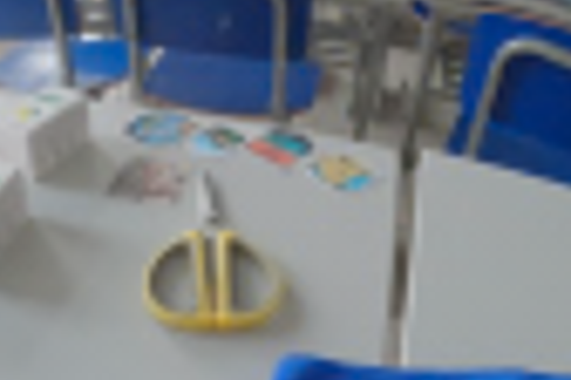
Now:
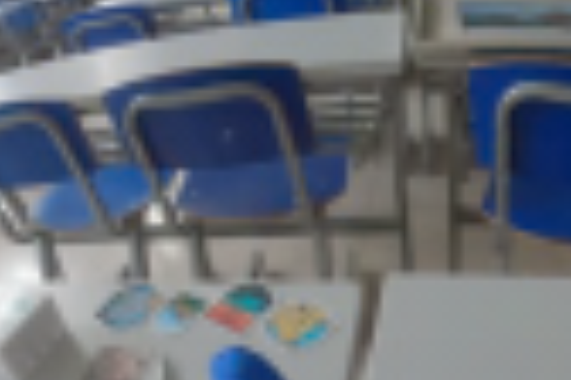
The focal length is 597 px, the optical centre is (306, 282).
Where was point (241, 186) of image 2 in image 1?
[214, 80]
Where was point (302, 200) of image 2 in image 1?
[277, 103]
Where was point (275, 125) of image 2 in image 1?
[274, 22]
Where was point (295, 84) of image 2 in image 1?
out of view
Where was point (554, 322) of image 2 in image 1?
out of view
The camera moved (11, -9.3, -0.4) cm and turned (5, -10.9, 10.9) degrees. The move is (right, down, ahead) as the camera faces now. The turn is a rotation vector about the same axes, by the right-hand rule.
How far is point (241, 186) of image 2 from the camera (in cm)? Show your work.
Same point in image 1: (214, 80)
Lens distortion: too large to triangulate
Depth ≈ 125.9 cm
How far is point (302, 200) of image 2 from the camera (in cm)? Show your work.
Same point in image 1: (277, 103)
Lens distortion: too large to triangulate
Depth ≈ 114.9 cm
